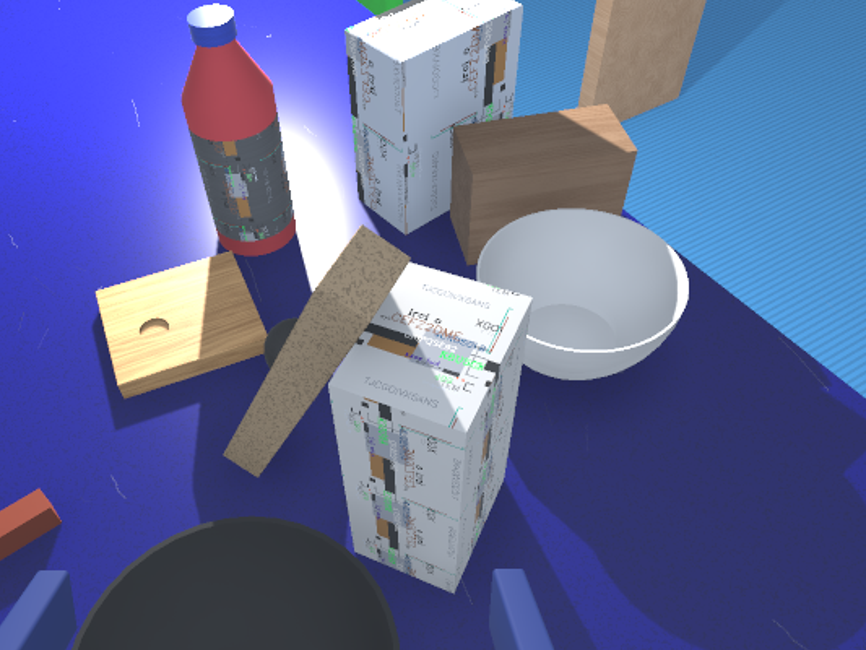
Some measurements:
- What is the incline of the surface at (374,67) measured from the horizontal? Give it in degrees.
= 90
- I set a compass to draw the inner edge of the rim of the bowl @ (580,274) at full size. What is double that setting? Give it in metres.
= 0.125
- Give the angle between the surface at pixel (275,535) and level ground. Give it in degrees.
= 74
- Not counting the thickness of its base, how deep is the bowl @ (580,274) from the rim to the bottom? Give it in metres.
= 0.060
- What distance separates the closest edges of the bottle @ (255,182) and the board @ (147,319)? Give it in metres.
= 0.011
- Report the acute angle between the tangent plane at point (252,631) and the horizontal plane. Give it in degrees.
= 9
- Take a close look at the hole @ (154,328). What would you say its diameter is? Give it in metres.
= 0.021
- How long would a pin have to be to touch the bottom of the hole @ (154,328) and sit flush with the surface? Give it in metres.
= 0.003
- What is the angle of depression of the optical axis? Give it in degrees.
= 47
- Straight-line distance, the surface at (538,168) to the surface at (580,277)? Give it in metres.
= 0.081
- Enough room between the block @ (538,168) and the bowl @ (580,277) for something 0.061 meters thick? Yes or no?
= No
